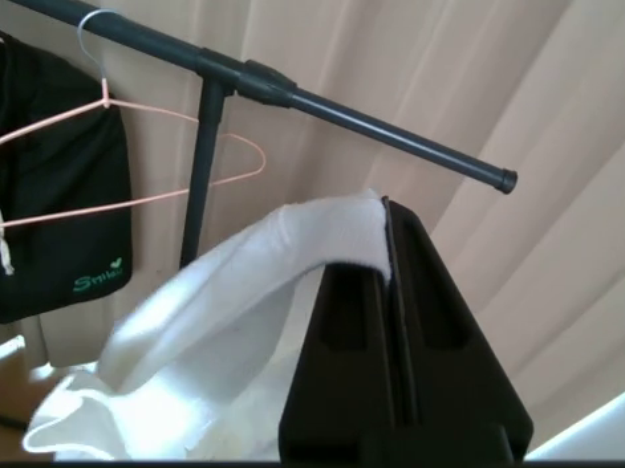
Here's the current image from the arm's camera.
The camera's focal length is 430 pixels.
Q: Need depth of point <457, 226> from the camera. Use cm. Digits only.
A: 78.2
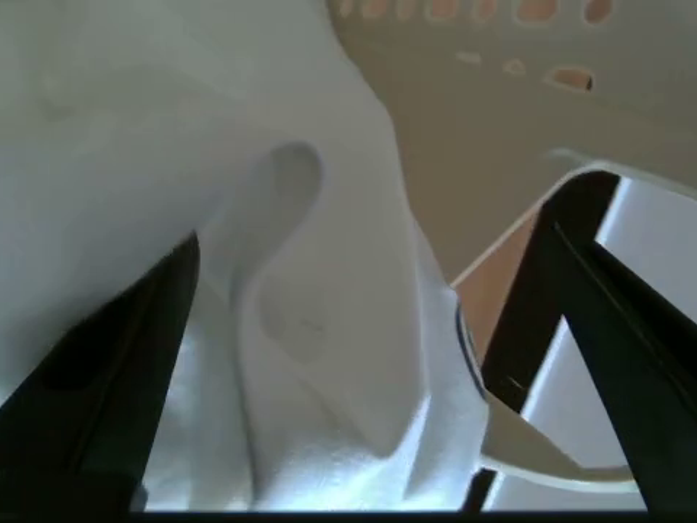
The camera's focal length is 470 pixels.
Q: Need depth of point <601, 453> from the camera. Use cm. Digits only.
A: 62.0
